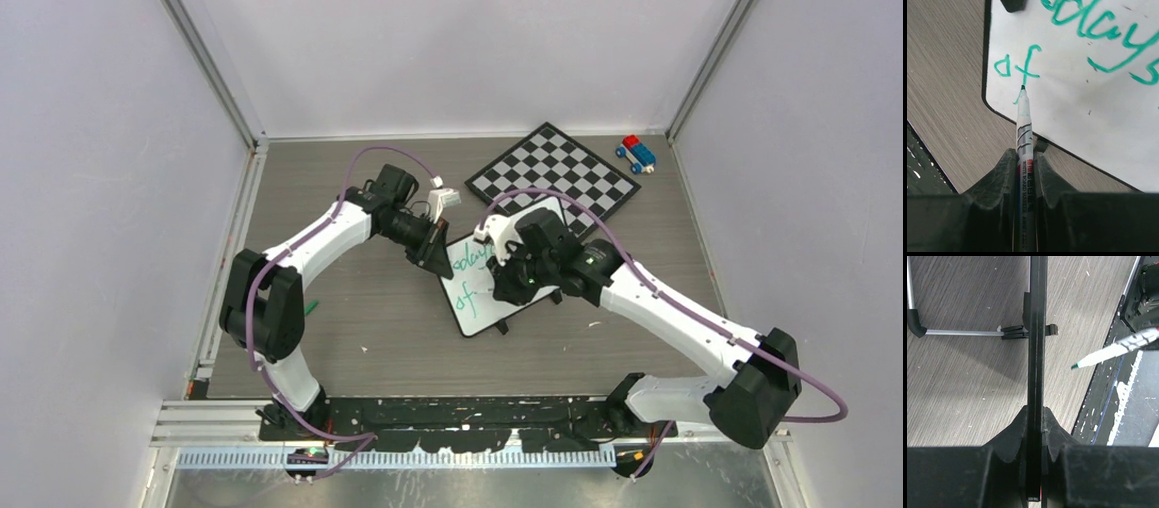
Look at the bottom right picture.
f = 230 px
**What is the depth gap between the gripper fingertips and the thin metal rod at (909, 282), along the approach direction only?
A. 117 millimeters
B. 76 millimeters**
A

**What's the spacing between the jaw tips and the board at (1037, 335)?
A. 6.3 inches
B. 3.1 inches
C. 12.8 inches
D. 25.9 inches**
B

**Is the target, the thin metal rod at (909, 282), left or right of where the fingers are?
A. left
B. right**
A

